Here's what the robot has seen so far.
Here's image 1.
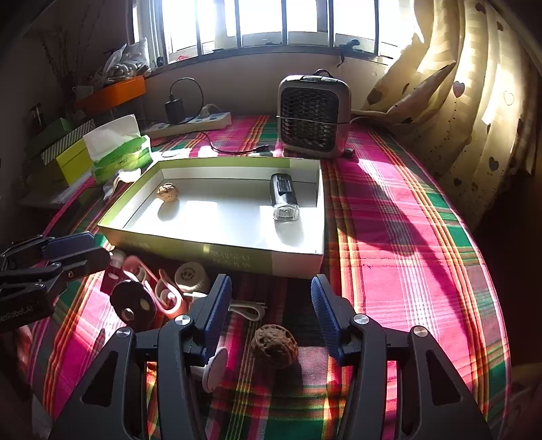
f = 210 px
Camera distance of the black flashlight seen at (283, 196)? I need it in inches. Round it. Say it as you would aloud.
eight inches

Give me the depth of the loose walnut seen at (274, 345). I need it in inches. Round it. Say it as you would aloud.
four inches

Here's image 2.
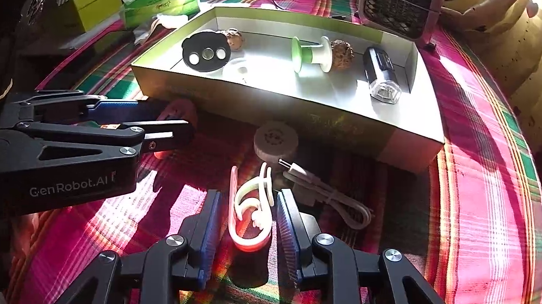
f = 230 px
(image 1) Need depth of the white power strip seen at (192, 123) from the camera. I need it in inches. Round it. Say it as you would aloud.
eighteen inches

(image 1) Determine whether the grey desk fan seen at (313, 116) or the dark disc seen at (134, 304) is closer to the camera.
the dark disc

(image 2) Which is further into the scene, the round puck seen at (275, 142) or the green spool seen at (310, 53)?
the green spool

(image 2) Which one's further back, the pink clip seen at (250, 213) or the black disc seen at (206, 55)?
the black disc

